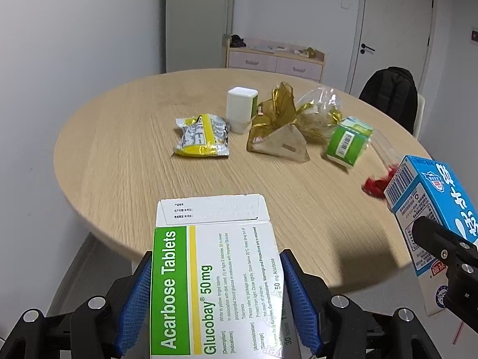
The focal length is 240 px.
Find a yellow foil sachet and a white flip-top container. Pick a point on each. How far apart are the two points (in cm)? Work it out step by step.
Yellow foil sachet: at (202, 136), depth: about 31.7 cm
White flip-top container: at (240, 109), depth: about 34.0 cm
Difference across the image: about 7.3 cm
Depth difference = 34.0 - 31.7 = 2.3 cm
Distance = sqrt(difference across the image^2 + depth difference^2) = sqrt(7.3^2 + 2.3^2) = 7.7 cm
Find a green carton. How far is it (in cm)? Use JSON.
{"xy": [346, 141], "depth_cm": 29.4}
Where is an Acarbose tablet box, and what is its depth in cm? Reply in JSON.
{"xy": [220, 305], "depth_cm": 9.2}
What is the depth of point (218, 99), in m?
0.50
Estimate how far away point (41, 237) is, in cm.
71.3
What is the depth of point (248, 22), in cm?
182.4
